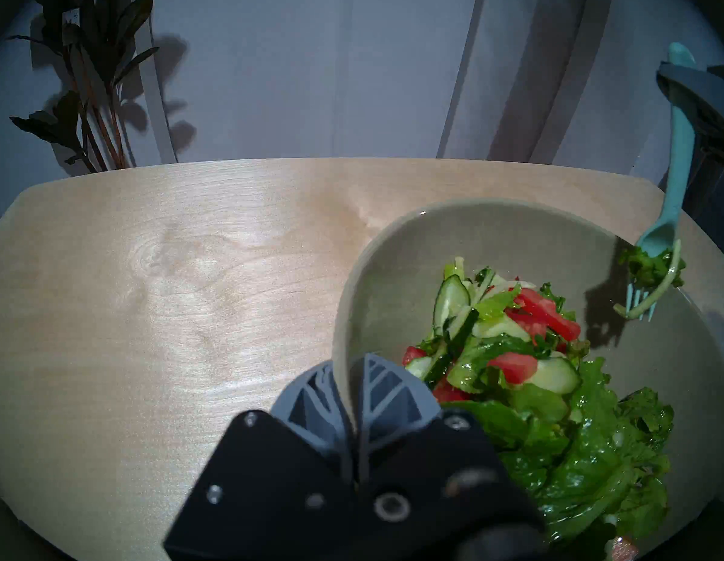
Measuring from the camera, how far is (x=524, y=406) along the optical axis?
0.354 ft

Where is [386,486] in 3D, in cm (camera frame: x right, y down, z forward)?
(0.5, 4.2, 5.6)

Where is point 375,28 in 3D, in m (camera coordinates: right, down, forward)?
(0.052, -1.018, 1.054)

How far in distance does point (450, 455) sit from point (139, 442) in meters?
0.182

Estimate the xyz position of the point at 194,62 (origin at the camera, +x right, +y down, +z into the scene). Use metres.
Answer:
(-0.706, -0.917, 1.063)

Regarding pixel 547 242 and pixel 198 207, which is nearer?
pixel 547 242

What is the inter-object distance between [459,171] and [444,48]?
108.4 cm

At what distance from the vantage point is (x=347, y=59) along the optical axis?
116.1 centimetres

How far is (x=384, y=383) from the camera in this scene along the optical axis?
0.093 m

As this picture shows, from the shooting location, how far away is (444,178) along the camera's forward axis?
39.7 cm

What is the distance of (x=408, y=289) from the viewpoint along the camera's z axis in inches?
6.24

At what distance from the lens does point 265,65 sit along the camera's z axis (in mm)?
1144

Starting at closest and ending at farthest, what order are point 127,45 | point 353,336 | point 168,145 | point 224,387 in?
point 353,336 < point 224,387 < point 127,45 < point 168,145

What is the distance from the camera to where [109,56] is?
73.0cm

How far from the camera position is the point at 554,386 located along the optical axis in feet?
0.370

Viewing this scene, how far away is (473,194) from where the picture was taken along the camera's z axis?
37.7 cm

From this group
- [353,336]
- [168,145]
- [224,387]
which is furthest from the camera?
[168,145]

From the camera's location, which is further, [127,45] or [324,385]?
[127,45]

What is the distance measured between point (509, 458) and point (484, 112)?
6.061ft

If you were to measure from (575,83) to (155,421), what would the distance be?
2.112m

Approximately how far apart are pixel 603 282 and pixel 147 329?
31.5cm

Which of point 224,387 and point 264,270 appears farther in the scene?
point 264,270

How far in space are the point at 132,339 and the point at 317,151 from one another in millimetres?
1472
